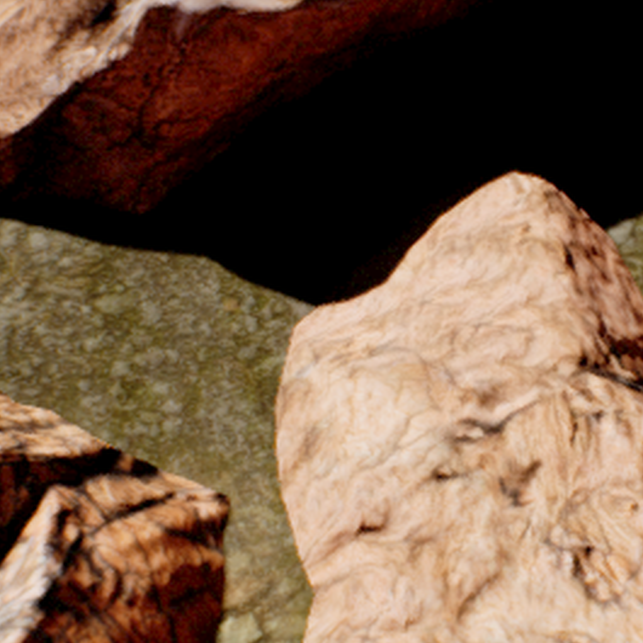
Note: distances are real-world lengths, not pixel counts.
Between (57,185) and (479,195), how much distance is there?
11.5 m

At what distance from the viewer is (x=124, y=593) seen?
14.4 m

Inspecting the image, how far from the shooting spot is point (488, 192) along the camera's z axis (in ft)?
70.1

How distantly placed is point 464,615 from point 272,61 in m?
14.9

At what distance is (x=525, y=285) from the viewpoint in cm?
1819

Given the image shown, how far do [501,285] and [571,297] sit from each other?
1736mm

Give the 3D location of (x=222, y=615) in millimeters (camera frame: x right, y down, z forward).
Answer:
(-1770, 5792, 15798)

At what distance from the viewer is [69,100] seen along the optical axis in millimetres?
21323

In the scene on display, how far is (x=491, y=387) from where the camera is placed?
53.3 ft

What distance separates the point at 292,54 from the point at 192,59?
335 cm

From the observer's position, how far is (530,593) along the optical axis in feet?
45.2

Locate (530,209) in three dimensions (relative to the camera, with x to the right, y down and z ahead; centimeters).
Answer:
(570, -298, 2014)

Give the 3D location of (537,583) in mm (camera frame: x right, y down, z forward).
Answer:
(4082, 4885, 13812)

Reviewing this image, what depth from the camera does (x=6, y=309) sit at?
21.1 meters

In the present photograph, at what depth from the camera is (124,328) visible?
20.8 metres

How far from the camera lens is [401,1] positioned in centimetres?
2252
